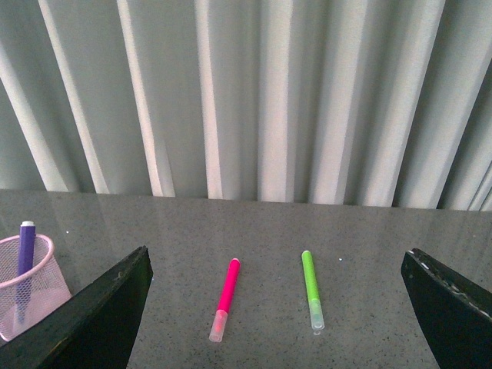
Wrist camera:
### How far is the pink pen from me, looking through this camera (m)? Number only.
0.415

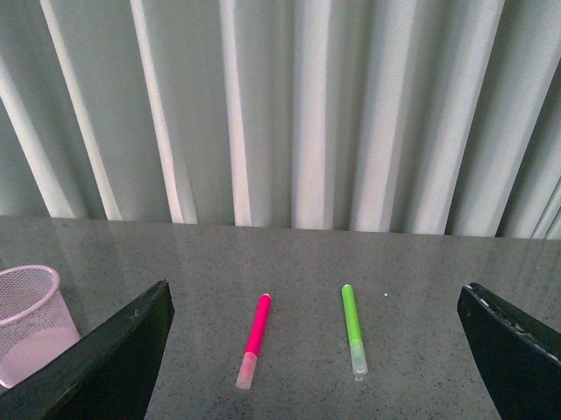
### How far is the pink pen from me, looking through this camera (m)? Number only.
0.428

